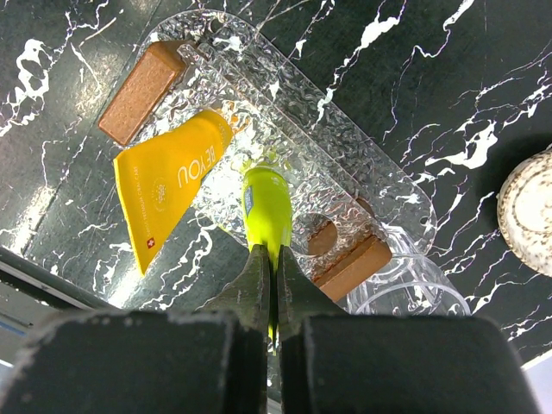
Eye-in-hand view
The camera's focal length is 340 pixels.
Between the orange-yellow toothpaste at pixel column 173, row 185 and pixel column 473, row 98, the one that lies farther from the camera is pixel column 473, row 98.
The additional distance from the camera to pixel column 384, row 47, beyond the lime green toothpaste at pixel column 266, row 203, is 75 mm.
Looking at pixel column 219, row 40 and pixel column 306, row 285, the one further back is pixel column 219, row 40.
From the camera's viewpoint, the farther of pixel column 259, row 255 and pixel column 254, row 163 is pixel column 254, row 163.
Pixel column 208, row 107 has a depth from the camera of 190 mm.
